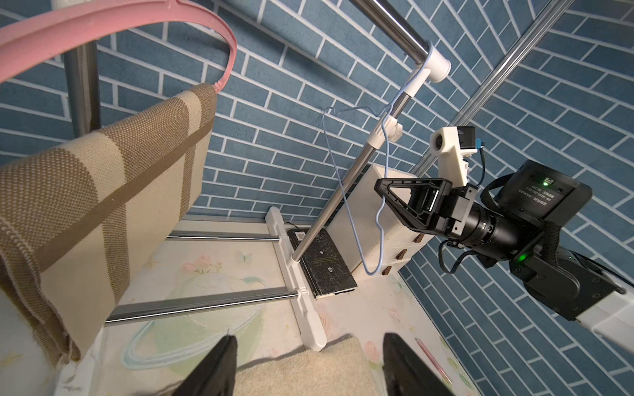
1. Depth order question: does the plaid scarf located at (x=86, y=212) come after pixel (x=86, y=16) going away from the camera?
yes
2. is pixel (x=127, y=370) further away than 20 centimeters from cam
yes
